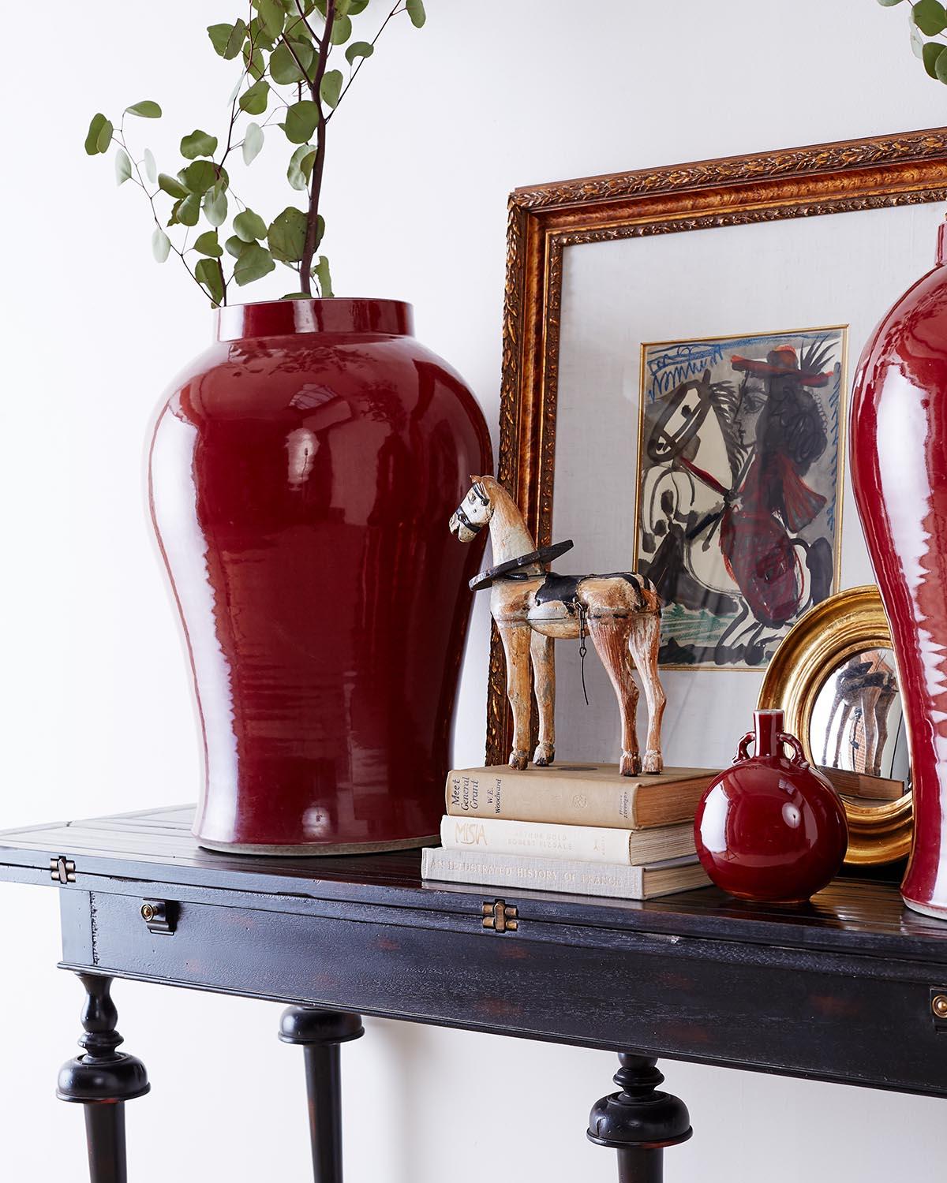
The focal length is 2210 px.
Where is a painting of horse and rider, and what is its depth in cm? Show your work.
Pixel: (740, 490)
Edges: (719, 667), (759, 334)
Span in pixels = √((759 - 719)² + (667 - 334)²) = 335 px
Actual span ≈ 35.0 cm
Distance from the camera = focal length × actual span / span in pixels = 2210 × 35.0 / 335 = 230.9 cm
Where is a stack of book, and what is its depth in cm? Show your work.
Pixel: (570, 830)
Edges: (440, 830), (691, 830)
Span in pixels = 691 - 440 = 251 px
Actual span ≈ 23.1 cm
Distance from the camera = focal length × actual span / span in pixels = 2210 × 23.1 / 251 = 203.4 cm
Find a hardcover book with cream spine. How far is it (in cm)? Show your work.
Pixel: (561, 875)
Edges: (421, 865), (708, 882)
Span in pixels = √((708 - 421)² + (882 - 865)²) = 288 px
Actual span ≈ 26.3 cm
Distance from the camera = focal length × actual span / span in pixels = 2210 × 26.3 / 288 = 201.8 cm
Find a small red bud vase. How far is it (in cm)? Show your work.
Pixel: (769, 821)
Edges: (762, 712), (776, 901)
Span in pixels = √((776 - 762)² + (901 - 712)²) = 190 px
Actual span ≈ 16.5 cm
Distance from the camera = focal length × actual span / span in pixels = 2210 × 16.5 / 190 = 191.9 cm
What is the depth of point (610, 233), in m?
2.42
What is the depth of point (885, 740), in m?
2.13
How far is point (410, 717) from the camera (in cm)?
229.9
